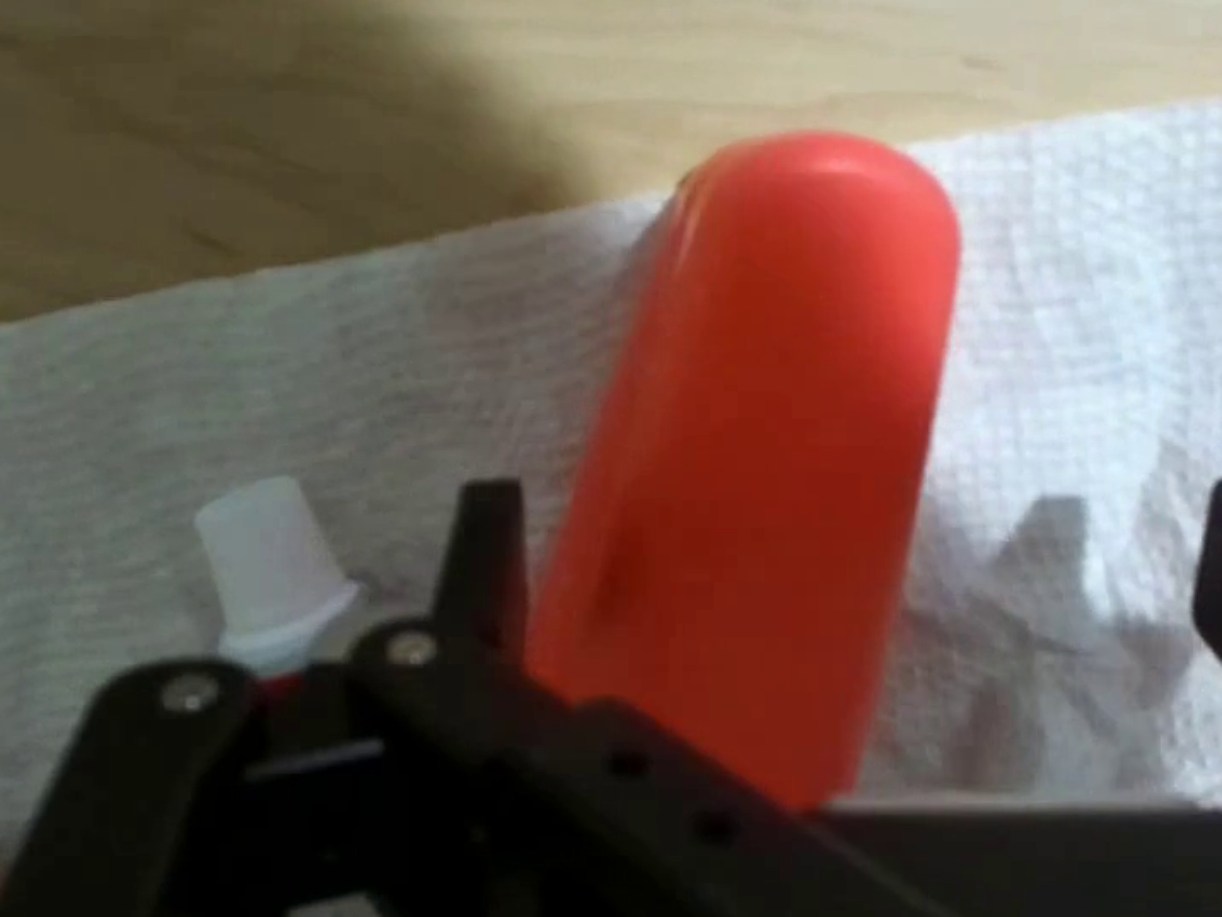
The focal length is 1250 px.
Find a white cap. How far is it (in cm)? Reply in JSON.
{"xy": [268, 560], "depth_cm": 19.2}
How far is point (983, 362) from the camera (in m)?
0.194
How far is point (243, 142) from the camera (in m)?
0.189
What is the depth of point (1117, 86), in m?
0.185
